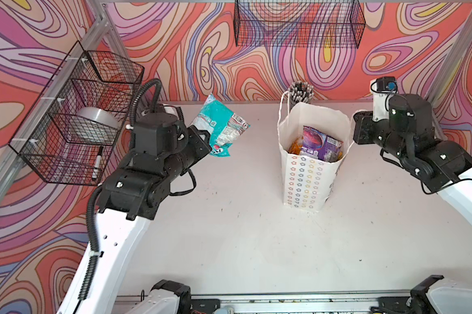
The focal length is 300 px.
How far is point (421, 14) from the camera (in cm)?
100.4
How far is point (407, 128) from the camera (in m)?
0.527
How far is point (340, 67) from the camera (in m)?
1.169
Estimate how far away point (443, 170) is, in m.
0.477
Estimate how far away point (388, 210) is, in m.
0.931
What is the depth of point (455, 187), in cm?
46.6
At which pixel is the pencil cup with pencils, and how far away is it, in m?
(300, 91), 1.012 m
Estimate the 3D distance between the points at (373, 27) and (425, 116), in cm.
64.2
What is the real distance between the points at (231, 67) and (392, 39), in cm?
60.1
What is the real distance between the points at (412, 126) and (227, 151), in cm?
40.5
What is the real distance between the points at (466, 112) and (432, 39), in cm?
28.8
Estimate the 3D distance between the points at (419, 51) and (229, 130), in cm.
81.5
